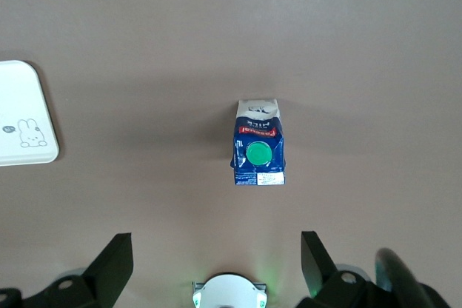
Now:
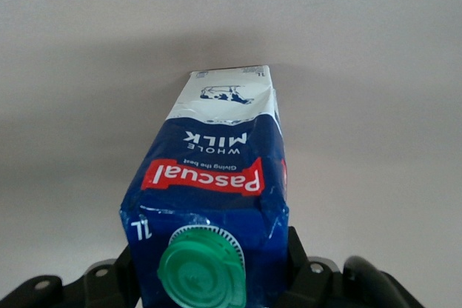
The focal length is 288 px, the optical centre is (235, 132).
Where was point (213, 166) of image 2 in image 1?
[258, 129]
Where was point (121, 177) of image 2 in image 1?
[194, 155]
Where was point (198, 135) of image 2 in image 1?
[251, 122]
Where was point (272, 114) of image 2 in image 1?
[278, 117]
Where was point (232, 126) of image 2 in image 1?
[263, 120]
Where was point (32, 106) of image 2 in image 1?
[155, 114]
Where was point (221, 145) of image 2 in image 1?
[260, 125]
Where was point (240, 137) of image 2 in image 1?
[266, 123]
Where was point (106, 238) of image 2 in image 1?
[180, 193]
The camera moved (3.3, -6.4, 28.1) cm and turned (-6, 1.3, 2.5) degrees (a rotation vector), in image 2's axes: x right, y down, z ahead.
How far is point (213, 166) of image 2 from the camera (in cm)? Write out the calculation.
In image 1: (258, 129)
Lens distortion: small
With the camera's turn undone = (258, 129) rotated by (6, -1.3, -2.5) degrees = (251, 98)
Shift in y = 98 − 166 = -68 px
Pixels from centre = 98 − 132 = -34 px
Depth = (focal length × move down − pixels from centre × move ahead) ÷ shift = (288 × (-6.4) − (-34) × 28.1) ÷ (-68) = (-1843.2 − (-955.4)) ÷ (-68) = -887.8 ÷ (-68) = 13.1 cm
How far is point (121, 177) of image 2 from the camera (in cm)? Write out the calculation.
In image 1: (194, 155)
Lens distortion: small
With the camera's turn undone = (194, 155) rotated by (6, -1.3, -2.5) degrees = (188, 127)
Shift in x = 188 − 121 = 67 px
Pixels from centre = 188 − 235 = -47 px
Depth = (focal length × move right − pixels from centre × move ahead) ÷ shift = (288 × 3.3 − (-47) × 28.1) ÷ 67 = (950.4 − (-1320.7)) ÷ 67 = 2271.1 ÷ 67 = 33.9 cm
